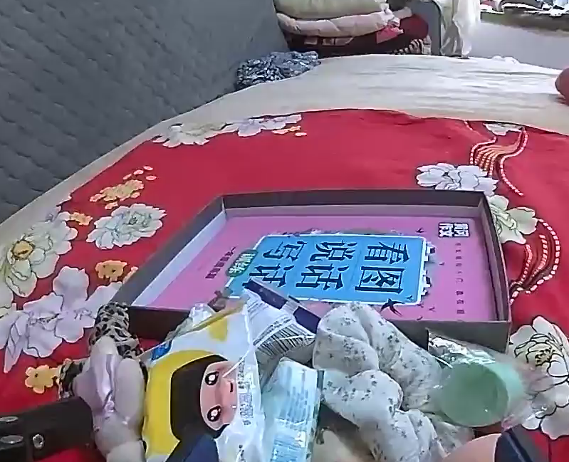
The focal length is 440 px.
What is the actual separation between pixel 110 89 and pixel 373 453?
1.004m

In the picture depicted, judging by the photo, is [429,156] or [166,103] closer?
[429,156]

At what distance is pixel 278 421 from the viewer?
0.188 meters

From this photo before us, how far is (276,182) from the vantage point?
58.4 cm

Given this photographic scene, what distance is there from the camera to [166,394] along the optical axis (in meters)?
0.208

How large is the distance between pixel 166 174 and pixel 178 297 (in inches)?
13.24

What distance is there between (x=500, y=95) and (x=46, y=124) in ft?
3.446

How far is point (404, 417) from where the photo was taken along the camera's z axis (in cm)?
18.1

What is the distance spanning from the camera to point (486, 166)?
1.770 ft

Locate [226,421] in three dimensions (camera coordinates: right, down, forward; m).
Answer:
(-0.029, 0.086, 0.187)

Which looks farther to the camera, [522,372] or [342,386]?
[522,372]

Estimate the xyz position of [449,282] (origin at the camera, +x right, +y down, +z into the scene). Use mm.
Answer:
(133, 39, 335)

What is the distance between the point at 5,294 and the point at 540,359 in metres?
0.541

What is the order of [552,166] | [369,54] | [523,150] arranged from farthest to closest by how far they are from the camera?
[369,54], [523,150], [552,166]

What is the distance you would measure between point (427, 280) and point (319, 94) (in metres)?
0.855

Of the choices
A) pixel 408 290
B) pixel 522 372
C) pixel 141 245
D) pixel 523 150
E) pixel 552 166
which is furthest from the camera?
pixel 523 150

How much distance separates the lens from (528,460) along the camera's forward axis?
7.8 cm

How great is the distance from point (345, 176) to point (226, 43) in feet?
3.559

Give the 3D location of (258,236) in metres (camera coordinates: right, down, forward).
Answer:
(-0.027, 0.006, 0.470)

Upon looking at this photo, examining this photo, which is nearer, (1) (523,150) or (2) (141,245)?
(2) (141,245)

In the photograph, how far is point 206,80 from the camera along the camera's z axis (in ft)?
4.339

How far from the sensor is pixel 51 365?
1.023ft

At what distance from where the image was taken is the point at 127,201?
23.63 inches
